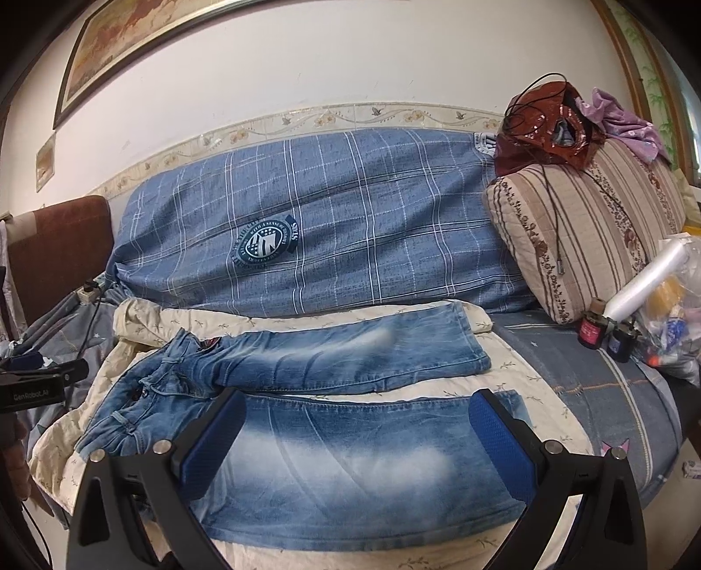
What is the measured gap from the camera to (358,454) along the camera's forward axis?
0.848ft

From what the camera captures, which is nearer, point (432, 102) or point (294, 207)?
point (294, 207)

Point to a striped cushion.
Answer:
[583, 237]

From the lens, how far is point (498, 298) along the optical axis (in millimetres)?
553

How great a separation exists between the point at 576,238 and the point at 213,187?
2.656 feet

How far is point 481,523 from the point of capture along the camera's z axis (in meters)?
0.164

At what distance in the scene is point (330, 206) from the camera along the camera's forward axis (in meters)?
0.570

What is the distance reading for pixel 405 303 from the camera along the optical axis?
0.537 meters

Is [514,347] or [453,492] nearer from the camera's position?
[453,492]

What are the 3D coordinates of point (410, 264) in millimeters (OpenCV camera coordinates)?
(113, -92, 539)

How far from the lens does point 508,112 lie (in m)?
0.434

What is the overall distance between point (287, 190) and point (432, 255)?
1.165 ft

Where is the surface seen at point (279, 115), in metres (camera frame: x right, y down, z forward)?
(-0.257, -0.652, 0.710)

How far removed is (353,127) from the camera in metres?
0.741

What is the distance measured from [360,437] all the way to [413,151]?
595 mm

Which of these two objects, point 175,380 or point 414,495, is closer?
point 414,495

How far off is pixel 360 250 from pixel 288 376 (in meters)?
0.316

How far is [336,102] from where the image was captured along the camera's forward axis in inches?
27.75
